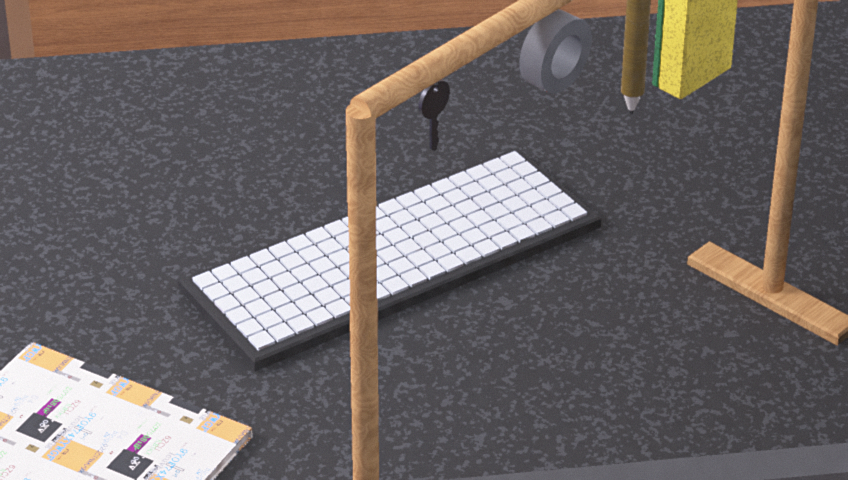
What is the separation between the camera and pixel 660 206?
2.195 meters

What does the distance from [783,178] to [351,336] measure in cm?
51.6

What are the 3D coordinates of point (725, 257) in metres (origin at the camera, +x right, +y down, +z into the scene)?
(0.263, 0.015, 2.117)

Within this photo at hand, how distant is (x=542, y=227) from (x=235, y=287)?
0.916ft

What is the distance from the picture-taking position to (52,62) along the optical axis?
7.796 feet

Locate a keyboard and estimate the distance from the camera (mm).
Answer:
[414,256], 2108 mm

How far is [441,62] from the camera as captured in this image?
5.123ft

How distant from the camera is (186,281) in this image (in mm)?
2085

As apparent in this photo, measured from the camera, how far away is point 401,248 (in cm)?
211.7

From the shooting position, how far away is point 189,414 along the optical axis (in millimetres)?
1954

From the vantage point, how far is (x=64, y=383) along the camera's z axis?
198.3 cm

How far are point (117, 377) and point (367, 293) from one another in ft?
1.453

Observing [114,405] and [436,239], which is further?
[436,239]

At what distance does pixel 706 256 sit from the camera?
2.118m

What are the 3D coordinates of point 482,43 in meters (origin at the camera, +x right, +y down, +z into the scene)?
(0.038, -0.128, 1.583)

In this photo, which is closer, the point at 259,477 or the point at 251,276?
the point at 259,477

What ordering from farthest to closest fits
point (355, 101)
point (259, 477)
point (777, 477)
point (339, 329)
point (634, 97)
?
1. point (339, 329)
2. point (259, 477)
3. point (634, 97)
4. point (355, 101)
5. point (777, 477)

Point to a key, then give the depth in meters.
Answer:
[433,107], 1.588 meters

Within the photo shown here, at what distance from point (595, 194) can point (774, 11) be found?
368 mm
